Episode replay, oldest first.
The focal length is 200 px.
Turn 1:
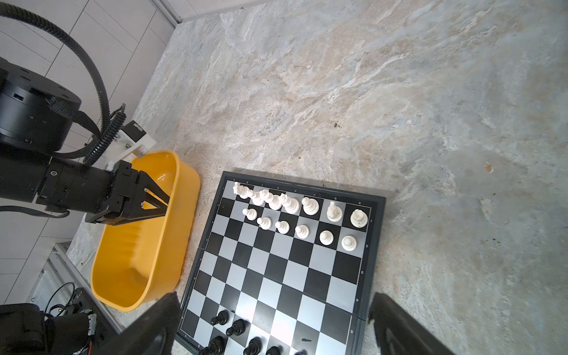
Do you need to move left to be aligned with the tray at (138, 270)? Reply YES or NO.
YES.
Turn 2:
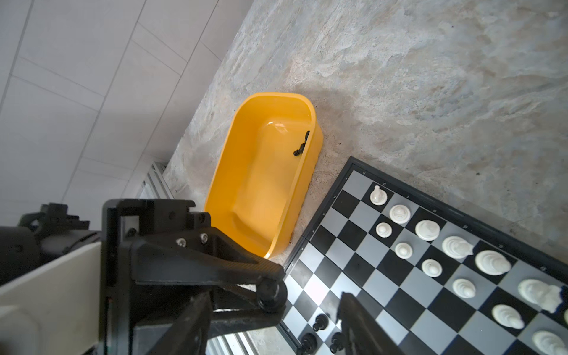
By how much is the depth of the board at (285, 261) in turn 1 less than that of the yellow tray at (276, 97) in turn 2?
5.4 centimeters.
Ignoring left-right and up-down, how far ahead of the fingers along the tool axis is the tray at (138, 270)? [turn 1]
22.4 centimeters.
